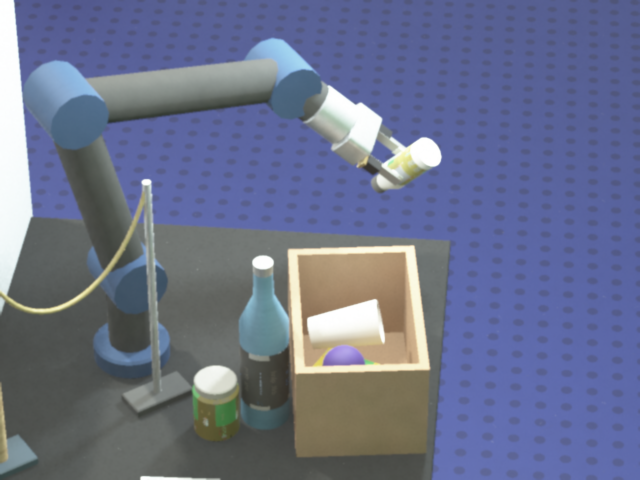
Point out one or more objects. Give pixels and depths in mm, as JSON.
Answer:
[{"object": "bottle", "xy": [409, 164], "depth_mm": 3925}, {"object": "jar", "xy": [216, 403], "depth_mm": 3677}]

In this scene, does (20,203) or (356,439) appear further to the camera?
(20,203)

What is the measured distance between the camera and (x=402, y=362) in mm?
3876

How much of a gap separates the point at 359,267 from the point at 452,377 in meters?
1.065

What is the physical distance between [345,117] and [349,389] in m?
0.497

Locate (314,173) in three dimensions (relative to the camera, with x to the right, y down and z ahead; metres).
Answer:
(-0.012, -0.149, 5.418)

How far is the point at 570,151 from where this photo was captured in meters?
5.487

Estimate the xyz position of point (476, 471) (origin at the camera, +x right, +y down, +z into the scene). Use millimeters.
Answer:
(301, 446, 4650)

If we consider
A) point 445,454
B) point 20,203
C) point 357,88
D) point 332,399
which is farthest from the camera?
point 357,88

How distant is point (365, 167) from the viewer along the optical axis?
154.45 inches

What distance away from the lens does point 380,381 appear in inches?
142.42

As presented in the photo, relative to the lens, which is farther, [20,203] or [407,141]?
[407,141]

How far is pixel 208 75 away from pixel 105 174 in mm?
240

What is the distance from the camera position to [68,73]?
353.2 centimetres

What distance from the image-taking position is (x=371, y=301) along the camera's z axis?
12.357 feet

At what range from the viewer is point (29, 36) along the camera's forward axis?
586.2 cm

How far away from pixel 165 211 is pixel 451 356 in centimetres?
78.0

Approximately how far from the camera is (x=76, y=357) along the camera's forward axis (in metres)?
3.889
